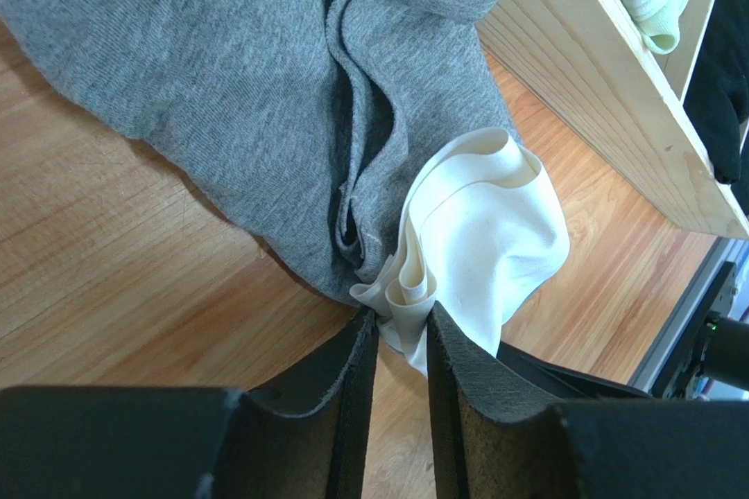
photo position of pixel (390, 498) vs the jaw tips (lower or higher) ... lower
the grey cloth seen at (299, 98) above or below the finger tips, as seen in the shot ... above
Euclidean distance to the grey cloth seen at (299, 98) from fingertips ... 3 inches
